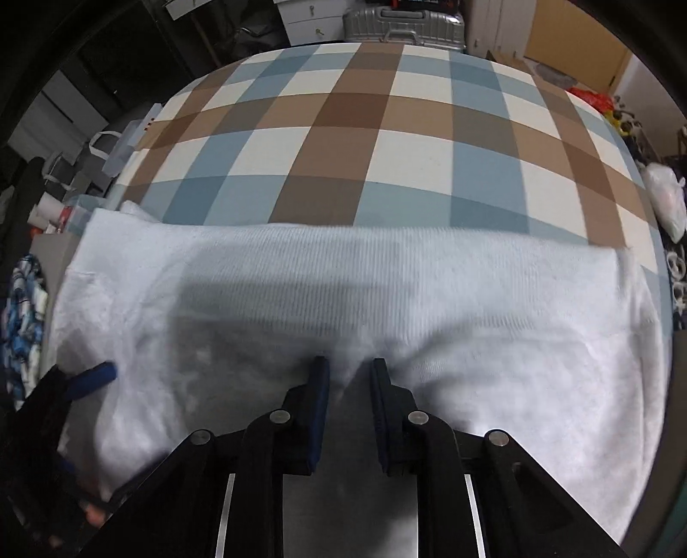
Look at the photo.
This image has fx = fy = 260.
The photo places pixel (312, 131) at a depth of 7.7 in.
From the lens, the ribbed hem @ (343, 253) is about 4.9 in away.
The sweatshirt @ (386, 291) is at a depth of 4.6 in.
Pixel (175, 311) appears at a camera distance of 5.0 in.
The camera is separated from pixel (144, 350) by 4.9 in.
When pixel (448, 118) and pixel (343, 362) are compared by distance to the camera, the closer is pixel (343, 362).
